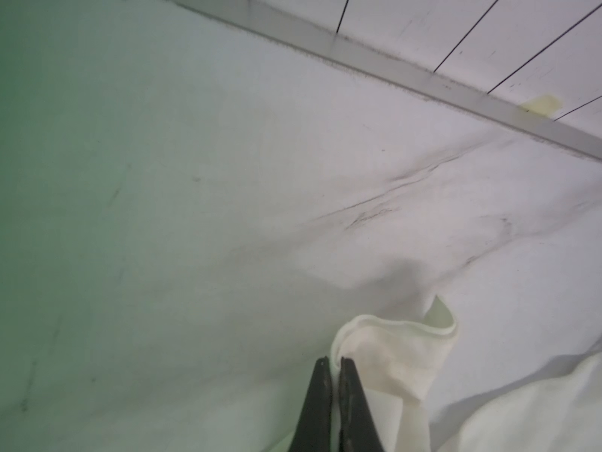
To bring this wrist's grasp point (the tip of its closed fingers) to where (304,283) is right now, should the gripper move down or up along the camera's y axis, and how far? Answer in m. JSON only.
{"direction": "up", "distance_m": 0.026}

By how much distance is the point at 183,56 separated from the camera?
0.414 ft

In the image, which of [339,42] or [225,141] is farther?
[339,42]

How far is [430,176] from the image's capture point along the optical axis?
14.3cm

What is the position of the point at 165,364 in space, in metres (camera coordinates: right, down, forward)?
(-0.054, 0.053, 0.110)

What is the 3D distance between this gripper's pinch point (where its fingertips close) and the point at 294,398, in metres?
0.034

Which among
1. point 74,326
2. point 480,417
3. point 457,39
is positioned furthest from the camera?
point 457,39

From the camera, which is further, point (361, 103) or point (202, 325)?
point (361, 103)

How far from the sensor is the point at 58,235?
108 mm

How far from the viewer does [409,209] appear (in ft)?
0.449

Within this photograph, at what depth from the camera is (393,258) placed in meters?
0.131

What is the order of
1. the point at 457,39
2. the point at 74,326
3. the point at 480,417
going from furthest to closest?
the point at 457,39 → the point at 480,417 → the point at 74,326

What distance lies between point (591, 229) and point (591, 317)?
60 millimetres

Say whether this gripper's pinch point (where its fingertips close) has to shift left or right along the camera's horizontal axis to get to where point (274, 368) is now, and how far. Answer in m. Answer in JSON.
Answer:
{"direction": "left", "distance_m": 0.022}

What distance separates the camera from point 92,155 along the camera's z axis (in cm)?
11.4

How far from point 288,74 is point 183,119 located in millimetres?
57

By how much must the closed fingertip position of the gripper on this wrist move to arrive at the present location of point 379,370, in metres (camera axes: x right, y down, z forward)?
(0.026, 0.011, 0.020)

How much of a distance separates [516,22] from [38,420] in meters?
0.295

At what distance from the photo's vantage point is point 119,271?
110 mm

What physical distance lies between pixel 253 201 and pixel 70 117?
7.7 cm

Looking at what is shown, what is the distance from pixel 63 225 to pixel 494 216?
0.711ft

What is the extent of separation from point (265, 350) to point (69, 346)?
0.072 metres

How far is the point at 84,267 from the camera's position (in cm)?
10.8

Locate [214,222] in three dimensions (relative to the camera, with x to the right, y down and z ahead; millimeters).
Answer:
(-38, -2, 118)

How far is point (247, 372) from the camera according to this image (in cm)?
11.4

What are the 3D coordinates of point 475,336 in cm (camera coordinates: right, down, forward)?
(10.0, 5.9, 13.4)

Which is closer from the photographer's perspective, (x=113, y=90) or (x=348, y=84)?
(x=113, y=90)
